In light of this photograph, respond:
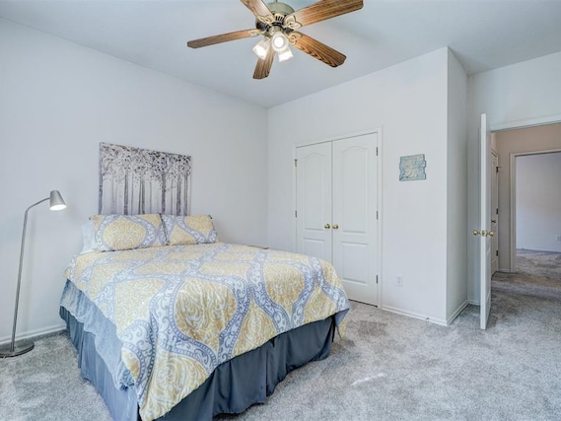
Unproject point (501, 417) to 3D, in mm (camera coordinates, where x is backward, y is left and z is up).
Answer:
(-1610, -1189, -1115)

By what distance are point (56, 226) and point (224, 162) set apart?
2012 mm

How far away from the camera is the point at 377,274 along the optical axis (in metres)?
3.39

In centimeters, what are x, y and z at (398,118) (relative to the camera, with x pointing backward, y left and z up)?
(-321, -127, 99)

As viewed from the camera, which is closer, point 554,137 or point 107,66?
point 107,66

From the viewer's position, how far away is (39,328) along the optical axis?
259cm

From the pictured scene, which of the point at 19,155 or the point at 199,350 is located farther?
the point at 19,155

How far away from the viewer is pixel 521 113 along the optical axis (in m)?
3.20

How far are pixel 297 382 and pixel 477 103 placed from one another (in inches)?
140

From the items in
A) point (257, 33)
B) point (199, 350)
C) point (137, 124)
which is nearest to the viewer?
point (199, 350)

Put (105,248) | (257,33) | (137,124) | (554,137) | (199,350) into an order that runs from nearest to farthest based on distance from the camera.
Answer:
(199,350) → (257,33) → (105,248) → (137,124) → (554,137)

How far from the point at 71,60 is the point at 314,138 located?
2730 millimetres

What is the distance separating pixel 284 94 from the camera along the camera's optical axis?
158 inches

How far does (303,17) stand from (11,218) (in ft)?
9.03

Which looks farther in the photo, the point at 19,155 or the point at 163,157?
the point at 163,157

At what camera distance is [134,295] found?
1471 mm

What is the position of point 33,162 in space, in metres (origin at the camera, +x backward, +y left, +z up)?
(-2.53, 2.12, 0.41)

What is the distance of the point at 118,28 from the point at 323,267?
2.65m

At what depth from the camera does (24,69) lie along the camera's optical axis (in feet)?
8.19

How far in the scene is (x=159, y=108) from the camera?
3.36 meters

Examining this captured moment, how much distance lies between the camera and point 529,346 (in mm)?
2396

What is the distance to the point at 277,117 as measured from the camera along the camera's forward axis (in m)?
4.48

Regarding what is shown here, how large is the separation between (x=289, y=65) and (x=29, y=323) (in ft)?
11.4
